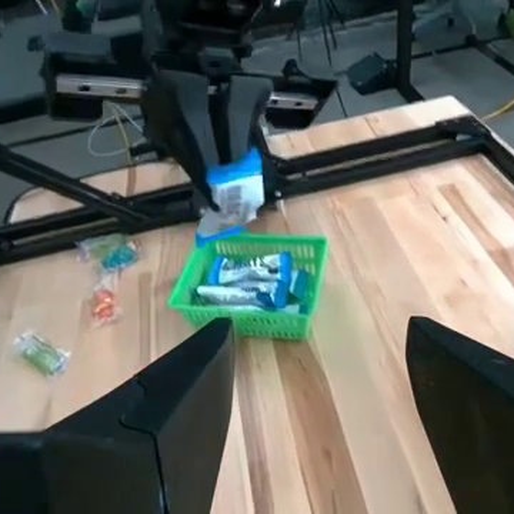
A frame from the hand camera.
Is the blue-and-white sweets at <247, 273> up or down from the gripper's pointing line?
down

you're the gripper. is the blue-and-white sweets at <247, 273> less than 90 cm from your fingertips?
yes

